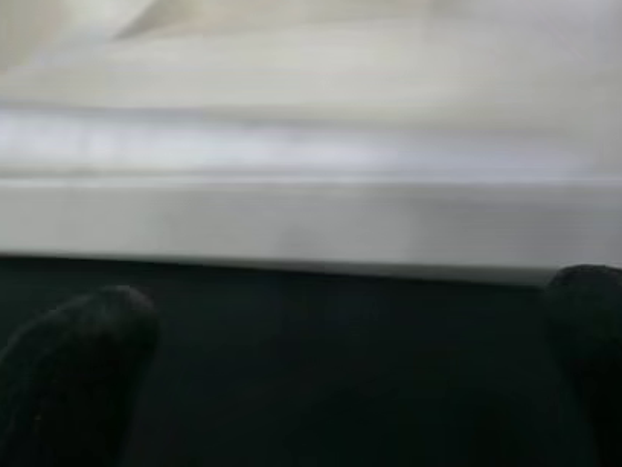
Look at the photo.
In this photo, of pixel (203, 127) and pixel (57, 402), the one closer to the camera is pixel (57, 402).
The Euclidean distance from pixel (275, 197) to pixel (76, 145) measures 55 mm.
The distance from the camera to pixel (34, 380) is 68 mm.
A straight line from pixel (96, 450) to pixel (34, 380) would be 16 mm long.
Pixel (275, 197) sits 166 mm from the camera.
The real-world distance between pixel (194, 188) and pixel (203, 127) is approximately 17 mm.
